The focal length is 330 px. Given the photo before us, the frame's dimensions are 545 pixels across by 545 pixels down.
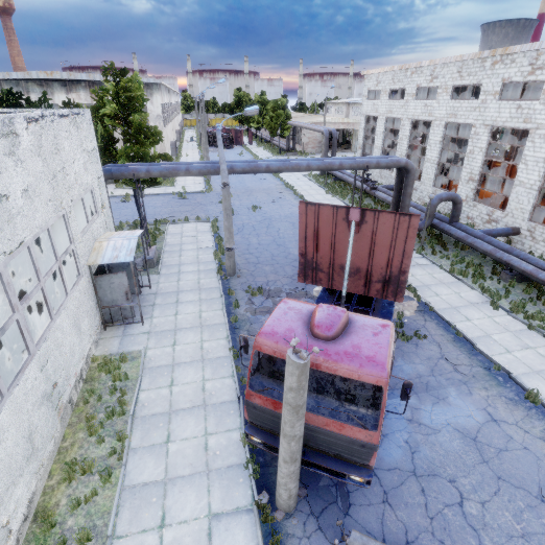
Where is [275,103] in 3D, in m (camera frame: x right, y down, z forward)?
(0.41, -26.69, 51.20)

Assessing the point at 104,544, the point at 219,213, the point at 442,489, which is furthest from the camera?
the point at 219,213

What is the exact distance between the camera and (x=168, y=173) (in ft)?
53.3

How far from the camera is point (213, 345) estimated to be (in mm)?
12718

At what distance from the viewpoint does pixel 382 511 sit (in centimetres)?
780

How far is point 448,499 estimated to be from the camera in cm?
802

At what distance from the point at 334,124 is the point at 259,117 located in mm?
17687

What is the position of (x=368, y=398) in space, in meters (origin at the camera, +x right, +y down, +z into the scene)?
(2.10, 2.74, 7.52)

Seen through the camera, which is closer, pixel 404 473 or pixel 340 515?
pixel 340 515

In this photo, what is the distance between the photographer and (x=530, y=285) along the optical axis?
15797 millimetres

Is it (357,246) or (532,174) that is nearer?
(357,246)

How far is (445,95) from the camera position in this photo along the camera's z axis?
25036 mm

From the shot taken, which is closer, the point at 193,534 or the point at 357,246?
the point at 193,534

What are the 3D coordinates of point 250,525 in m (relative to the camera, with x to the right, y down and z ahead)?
(-0.48, 5.43, 7.54)

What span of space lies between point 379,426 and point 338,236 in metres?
4.69

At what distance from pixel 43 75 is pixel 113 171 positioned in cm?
2366

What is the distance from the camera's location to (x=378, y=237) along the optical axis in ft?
28.5

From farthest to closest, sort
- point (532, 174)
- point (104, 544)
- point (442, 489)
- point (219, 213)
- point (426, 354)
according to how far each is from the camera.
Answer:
1. point (219, 213)
2. point (532, 174)
3. point (426, 354)
4. point (442, 489)
5. point (104, 544)

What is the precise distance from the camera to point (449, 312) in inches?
576

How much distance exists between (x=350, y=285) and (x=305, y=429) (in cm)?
422

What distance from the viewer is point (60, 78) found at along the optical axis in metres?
30.7

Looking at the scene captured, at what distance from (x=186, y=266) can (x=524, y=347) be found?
15.6 m

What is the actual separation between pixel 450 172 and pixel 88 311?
100 feet
